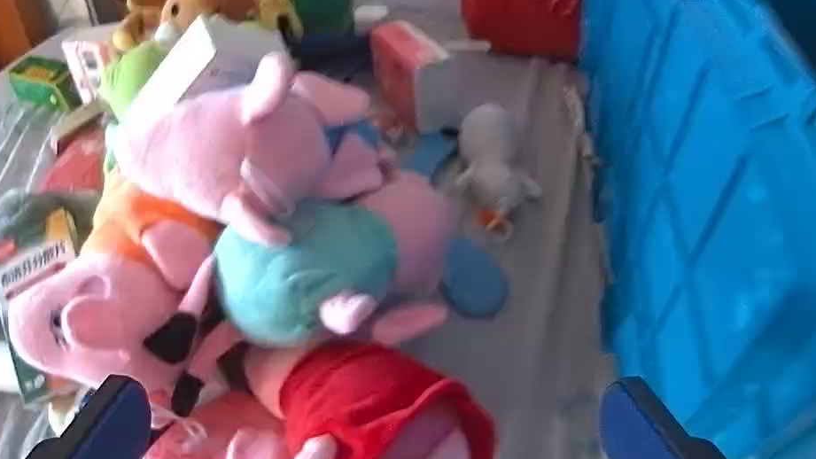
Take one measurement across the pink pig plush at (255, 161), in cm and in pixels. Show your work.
Actual span ≈ 8.1 cm
Endpoints: (229, 89), (284, 243)
Span in pixels = √((284 - 229)² + (243 - 89)²) = 164 px
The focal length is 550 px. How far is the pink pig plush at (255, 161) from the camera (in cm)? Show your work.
Depth = focal length · actual span / span in pixels = 550 · 8.1 / 164 = 27.2 cm
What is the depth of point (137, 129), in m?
0.267
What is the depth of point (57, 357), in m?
0.255
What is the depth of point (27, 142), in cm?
60.6
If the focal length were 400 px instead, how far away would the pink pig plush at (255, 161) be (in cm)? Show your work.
Depth = focal length · actual span / span in pixels = 400 · 8.1 / 164 = 19.8 cm
